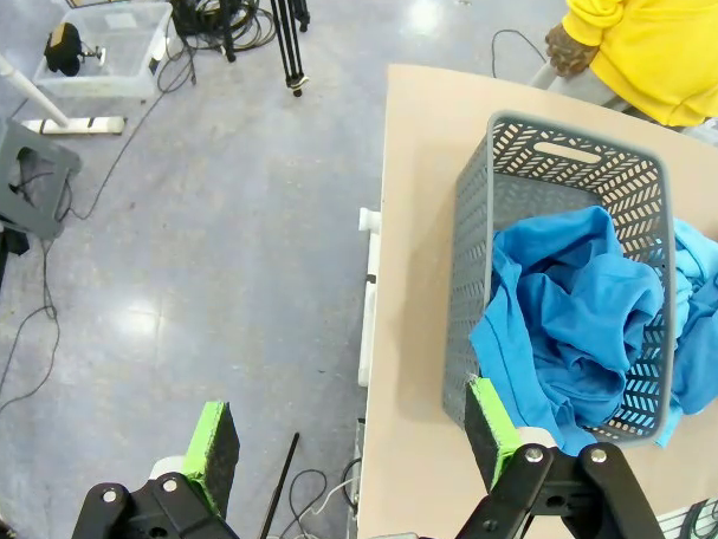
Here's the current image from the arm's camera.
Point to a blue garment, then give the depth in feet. (571, 305), 1.2ft
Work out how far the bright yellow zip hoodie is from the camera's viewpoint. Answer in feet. 1.7ft.
